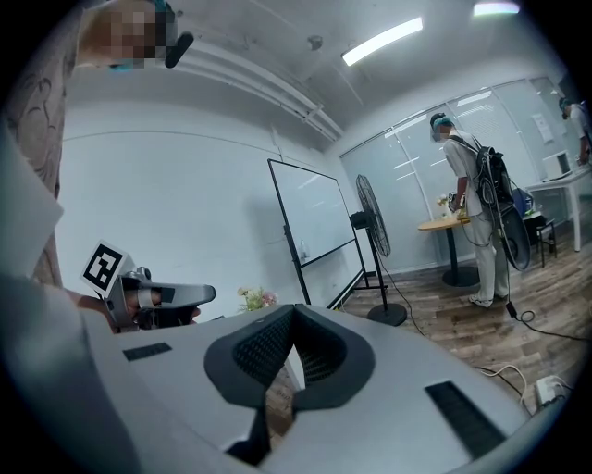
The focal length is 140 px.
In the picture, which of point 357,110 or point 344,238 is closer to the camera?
point 344,238

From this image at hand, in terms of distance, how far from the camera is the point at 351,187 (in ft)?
8.312

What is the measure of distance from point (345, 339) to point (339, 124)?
11.321ft

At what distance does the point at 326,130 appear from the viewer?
7.394ft

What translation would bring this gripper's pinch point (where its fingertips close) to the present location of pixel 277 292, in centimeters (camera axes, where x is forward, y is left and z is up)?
(108.6, 15.0, -47.0)

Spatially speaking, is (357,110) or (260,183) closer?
(260,183)

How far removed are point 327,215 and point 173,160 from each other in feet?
5.046

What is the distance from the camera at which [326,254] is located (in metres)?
1.303

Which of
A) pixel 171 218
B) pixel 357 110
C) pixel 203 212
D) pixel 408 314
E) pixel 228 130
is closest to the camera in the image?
pixel 171 218

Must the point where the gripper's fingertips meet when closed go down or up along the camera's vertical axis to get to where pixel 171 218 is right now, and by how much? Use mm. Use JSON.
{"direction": "up", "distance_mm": 150}

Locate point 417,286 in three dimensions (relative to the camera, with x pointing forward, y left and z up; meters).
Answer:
(1.467, -1.636, -0.712)

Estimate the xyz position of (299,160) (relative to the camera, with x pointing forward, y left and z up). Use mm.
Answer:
(2036, -56, 1130)

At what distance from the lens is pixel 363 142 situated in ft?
7.285

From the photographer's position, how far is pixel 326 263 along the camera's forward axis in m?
1.805

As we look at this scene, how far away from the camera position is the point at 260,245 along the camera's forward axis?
1198mm

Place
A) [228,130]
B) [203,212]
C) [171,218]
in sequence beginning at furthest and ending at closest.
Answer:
[228,130]
[203,212]
[171,218]

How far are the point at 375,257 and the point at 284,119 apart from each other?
2.687 metres

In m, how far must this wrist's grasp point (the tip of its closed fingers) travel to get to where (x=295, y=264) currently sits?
0.937

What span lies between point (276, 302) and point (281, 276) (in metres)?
0.734

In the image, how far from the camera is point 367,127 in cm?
211.5

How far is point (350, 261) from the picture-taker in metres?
2.270

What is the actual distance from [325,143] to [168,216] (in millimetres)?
3101

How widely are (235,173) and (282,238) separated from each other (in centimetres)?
77.5

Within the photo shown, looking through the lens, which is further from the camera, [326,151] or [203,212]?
[326,151]

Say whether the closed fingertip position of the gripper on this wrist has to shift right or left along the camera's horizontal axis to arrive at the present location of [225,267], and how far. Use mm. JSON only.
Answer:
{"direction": "left", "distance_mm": 504}

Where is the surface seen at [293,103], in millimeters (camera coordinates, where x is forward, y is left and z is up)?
(1554, 27, 1829)

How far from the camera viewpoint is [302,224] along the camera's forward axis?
117.0 centimetres
